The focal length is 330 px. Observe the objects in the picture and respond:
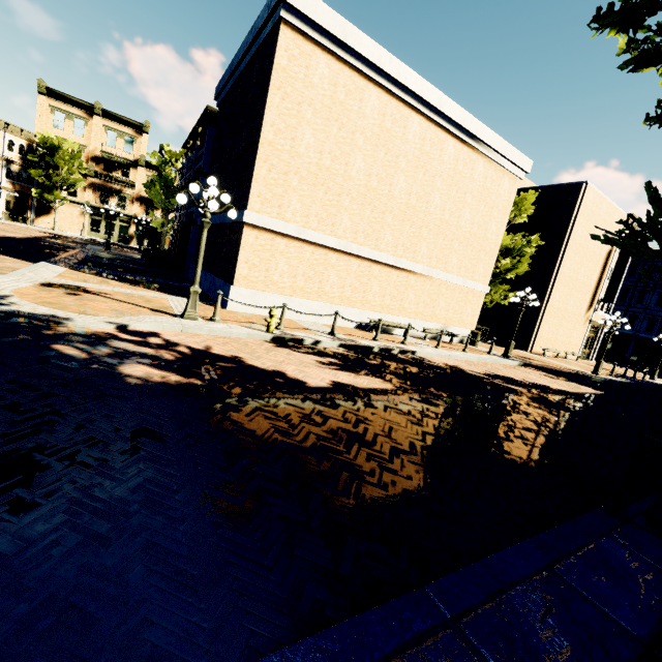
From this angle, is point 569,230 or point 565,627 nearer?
point 565,627

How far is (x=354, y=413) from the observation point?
548 centimetres

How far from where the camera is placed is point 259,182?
11375 mm

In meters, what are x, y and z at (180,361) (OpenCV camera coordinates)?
(-2.72, 0.55, 5.98)

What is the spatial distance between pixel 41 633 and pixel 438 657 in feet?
6.91

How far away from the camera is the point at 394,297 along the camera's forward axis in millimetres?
15758

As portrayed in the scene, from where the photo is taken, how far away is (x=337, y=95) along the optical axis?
39.3ft

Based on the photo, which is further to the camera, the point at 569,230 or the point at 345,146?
the point at 569,230

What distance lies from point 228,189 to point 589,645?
15.6m

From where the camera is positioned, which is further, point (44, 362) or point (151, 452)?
point (44, 362)

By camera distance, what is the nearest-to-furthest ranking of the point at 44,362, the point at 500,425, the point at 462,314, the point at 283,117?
the point at 44,362 → the point at 500,425 → the point at 283,117 → the point at 462,314

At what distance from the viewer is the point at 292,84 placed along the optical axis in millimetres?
11117

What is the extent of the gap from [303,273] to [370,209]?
4.03 metres

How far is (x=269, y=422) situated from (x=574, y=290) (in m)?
27.8

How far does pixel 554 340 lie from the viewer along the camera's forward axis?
81.7 ft

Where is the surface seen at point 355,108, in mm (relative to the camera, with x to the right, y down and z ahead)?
(913, -8371, 12430)

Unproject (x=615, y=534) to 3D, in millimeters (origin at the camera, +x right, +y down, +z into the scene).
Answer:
(3012, 2148, 3498)

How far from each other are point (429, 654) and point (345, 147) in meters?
13.9

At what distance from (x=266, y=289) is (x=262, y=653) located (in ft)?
37.2

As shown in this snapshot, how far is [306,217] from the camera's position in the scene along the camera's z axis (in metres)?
12.6

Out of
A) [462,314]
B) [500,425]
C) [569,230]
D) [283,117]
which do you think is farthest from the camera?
[569,230]

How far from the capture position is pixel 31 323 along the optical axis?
6.16 m

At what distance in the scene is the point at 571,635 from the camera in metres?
2.20
